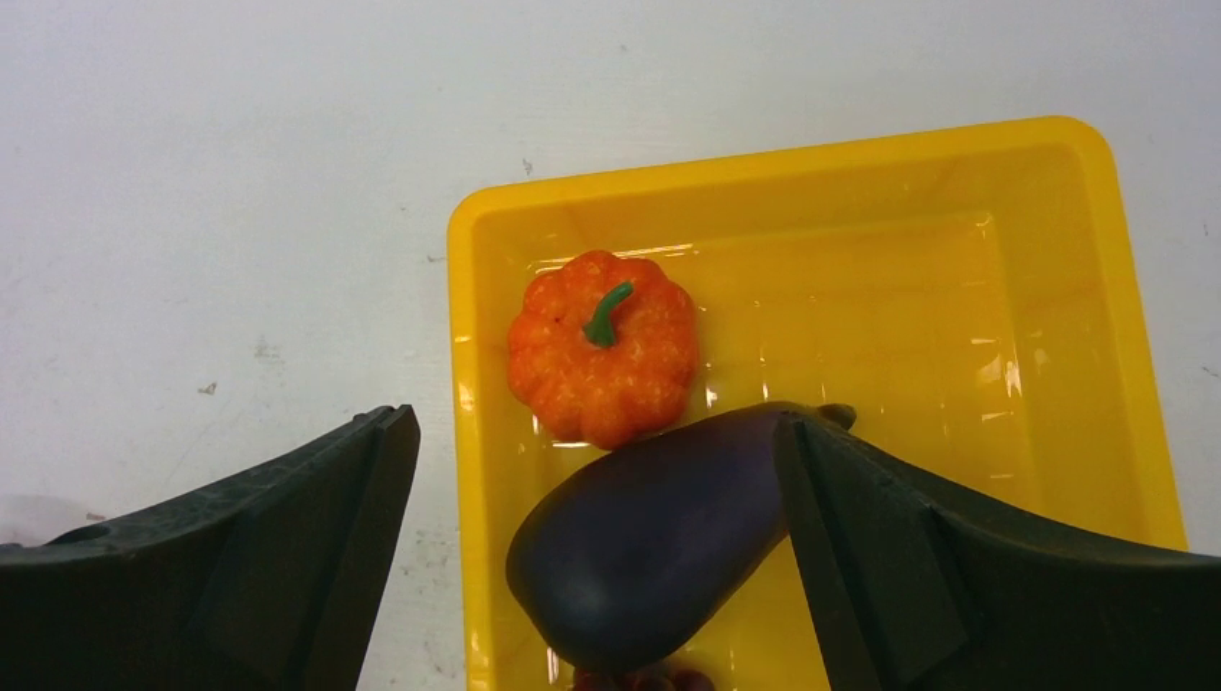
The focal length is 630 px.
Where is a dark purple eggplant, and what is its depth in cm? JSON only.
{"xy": [650, 533], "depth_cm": 21.8}
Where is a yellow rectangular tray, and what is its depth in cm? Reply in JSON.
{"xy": [900, 267], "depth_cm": 28.0}
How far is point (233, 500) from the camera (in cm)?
8.8
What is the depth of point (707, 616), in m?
0.227
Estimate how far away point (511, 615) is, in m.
0.245
